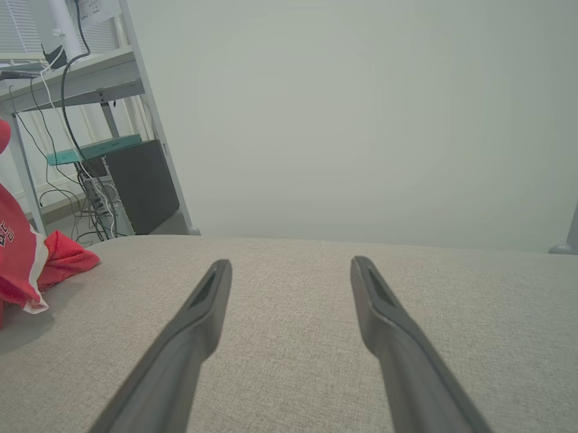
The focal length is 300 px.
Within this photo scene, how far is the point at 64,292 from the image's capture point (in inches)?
15.40

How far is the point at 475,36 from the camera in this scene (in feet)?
1.682

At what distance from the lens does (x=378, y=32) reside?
56.4 cm

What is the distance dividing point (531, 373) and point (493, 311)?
0.067 m

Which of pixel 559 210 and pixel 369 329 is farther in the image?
pixel 559 210

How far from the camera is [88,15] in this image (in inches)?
39.67

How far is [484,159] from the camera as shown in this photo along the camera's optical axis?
0.571m

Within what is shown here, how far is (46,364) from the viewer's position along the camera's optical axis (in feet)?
0.875

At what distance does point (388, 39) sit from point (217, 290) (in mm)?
618

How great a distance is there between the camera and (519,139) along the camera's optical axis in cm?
53.9

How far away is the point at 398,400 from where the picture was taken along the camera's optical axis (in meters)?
0.064

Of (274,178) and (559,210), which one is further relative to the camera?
(274,178)

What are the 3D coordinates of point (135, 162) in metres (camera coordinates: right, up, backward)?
(-0.806, 0.284, -1.588)

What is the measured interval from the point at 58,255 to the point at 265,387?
0.388 m

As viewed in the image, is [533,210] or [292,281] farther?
[533,210]

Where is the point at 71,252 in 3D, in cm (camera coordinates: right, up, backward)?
(-32.6, -5.5, -43.8)

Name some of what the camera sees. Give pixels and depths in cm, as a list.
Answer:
- computer tower (136, 187): 156.5 cm

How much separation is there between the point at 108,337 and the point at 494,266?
1.374 ft
